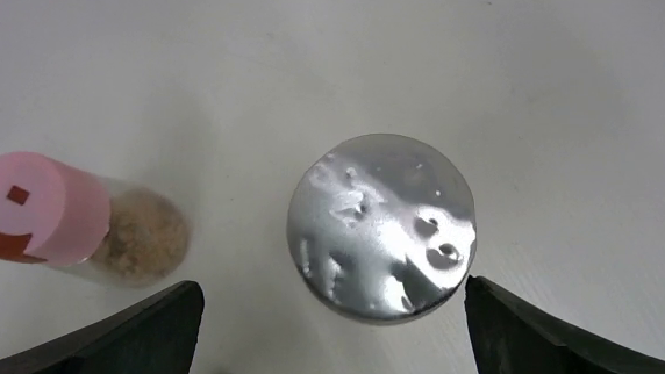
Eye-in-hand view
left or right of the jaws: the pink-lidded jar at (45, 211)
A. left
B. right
A. left
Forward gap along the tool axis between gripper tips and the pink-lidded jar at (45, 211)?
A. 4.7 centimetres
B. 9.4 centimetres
A. 4.7 centimetres
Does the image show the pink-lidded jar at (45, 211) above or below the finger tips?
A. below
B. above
B. above
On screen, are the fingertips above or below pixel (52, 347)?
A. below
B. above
B. above
